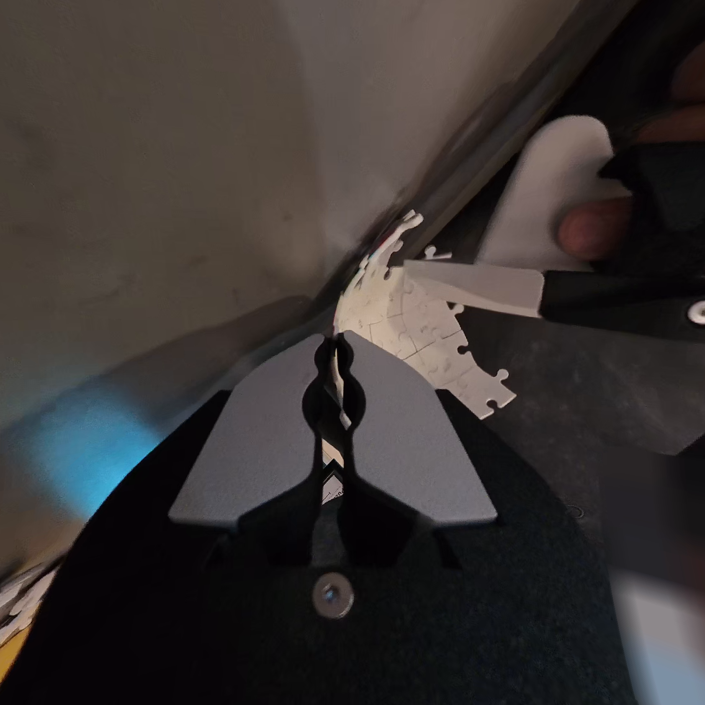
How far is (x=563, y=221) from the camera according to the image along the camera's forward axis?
10.8 centimetres

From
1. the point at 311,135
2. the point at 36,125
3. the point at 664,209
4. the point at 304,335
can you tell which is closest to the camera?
the point at 36,125

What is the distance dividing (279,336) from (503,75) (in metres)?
0.10

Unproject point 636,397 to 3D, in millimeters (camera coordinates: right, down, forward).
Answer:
(232, 37, 288)

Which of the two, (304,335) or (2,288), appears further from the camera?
(304,335)

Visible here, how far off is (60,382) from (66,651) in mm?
37

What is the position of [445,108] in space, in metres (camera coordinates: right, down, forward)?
(0.021, -0.056, 0.080)

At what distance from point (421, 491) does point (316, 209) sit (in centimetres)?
6.1

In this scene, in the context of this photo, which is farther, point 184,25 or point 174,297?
point 174,297

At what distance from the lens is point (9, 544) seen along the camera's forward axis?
0.08 m

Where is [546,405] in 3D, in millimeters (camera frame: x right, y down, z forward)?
(182, 51, 325)

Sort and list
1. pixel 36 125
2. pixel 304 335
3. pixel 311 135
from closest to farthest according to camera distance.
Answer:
pixel 36 125, pixel 311 135, pixel 304 335

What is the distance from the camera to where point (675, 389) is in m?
0.27

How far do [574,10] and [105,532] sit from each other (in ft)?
0.56

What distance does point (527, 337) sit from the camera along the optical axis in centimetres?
31.0

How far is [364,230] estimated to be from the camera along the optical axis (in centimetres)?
10.9

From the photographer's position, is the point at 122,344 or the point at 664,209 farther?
the point at 664,209

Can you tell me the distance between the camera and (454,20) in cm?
5.5

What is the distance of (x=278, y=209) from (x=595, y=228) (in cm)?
9.5

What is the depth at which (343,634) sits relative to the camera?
0.04 m

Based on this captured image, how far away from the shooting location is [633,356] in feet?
0.93

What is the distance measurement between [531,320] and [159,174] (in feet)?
1.04

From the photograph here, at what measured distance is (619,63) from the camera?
15.7 centimetres
